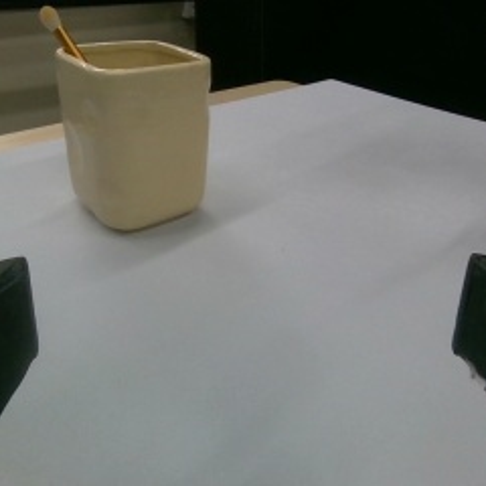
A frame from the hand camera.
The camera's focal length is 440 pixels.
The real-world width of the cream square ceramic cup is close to 9.5cm.
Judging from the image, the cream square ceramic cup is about 13.8cm long.
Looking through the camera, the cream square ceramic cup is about 24.9cm away.
